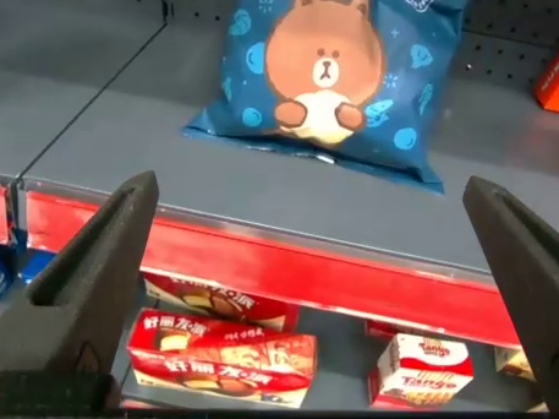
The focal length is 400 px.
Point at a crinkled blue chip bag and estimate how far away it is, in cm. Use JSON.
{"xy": [340, 45], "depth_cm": 27.0}
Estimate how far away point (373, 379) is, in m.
0.587
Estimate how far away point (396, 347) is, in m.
0.536
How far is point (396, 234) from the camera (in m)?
0.278
